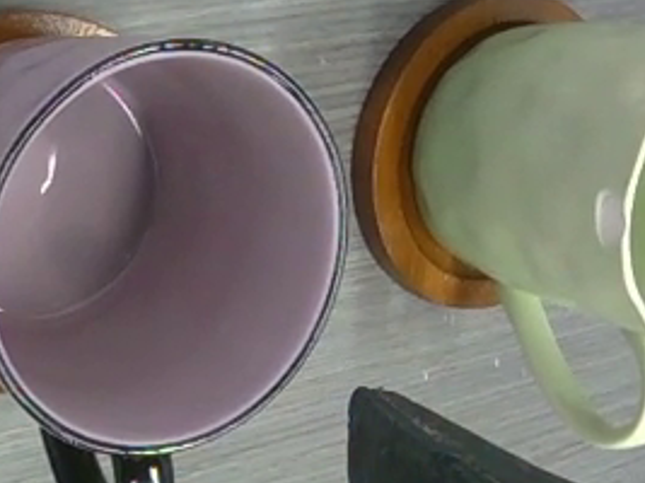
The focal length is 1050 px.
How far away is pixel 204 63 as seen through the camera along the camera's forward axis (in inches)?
8.74

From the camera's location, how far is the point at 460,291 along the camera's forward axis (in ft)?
1.279

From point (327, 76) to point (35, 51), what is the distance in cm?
13.5

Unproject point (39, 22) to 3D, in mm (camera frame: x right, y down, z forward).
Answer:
(-77, -60, 279)

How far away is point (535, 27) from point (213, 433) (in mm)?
185

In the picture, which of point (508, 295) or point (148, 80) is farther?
point (508, 295)

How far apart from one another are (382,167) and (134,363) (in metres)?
0.130

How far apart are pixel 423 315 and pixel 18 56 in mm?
208

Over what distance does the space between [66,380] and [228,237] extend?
5.6 centimetres

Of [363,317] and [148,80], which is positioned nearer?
[148,80]

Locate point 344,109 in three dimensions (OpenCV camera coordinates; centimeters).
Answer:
(0.5, -4.3, 35.6)

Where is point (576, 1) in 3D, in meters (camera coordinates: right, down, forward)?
(0.086, -0.085, 0.406)

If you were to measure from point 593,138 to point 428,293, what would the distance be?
0.322ft

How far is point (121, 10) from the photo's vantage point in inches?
11.83

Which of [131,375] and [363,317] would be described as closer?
[131,375]

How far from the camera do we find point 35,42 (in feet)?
0.821

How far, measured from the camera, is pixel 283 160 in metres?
0.247

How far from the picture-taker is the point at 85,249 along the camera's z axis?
29.7 centimetres

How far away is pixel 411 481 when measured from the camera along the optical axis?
5.06 inches

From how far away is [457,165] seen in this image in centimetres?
34.4

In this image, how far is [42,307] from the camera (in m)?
0.293
